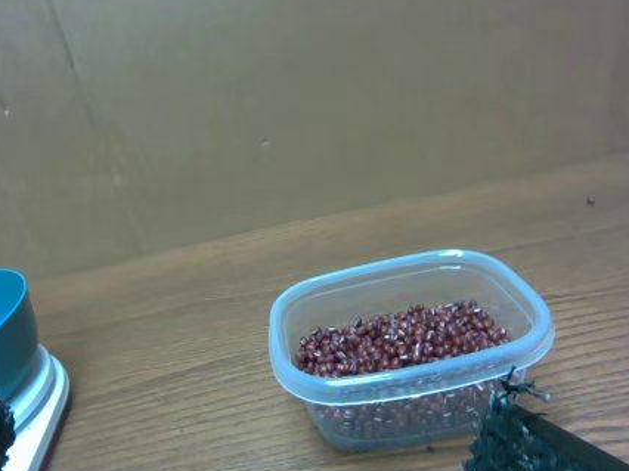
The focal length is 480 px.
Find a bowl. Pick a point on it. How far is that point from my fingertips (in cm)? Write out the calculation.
Where the fingertips would meet: pixel (247, 421), depth ≈ 9.5 cm
Bowl: pixel (418, 403), depth ≈ 26.1 cm
Ahead = object depth − fingertip depth = 26.1 − 9.5 = 16.6 cm
Right of the fingertips ≈ 9.3 cm
Down from the fingertips ≈ 5.2 cm
Straight-line distance = √(ahead² + right² + down²) = √(16.6² + 9.3² + 5.2²) = 19.7 cm
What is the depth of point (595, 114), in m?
0.57
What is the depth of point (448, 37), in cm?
53.3
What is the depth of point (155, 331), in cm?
47.3
